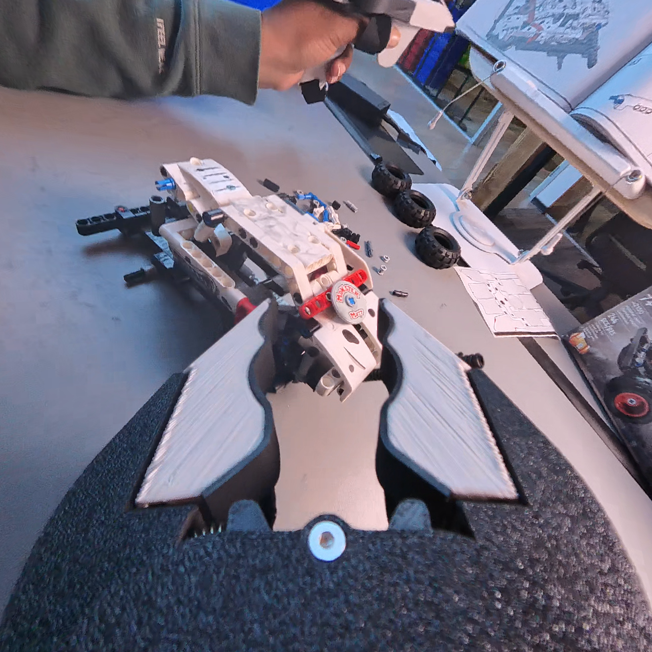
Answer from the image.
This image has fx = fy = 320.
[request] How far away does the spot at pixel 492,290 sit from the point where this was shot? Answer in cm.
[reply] roughly 40.2 cm
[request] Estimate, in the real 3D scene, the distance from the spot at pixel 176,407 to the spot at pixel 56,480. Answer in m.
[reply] roughly 0.114 m
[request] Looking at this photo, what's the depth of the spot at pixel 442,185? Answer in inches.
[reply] roughly 21.3 in
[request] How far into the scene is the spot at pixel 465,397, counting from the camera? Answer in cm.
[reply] roughly 8.4 cm
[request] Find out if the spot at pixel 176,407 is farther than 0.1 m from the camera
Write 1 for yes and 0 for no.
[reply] 0
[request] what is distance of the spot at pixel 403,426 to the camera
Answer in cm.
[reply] roughly 7.5 cm
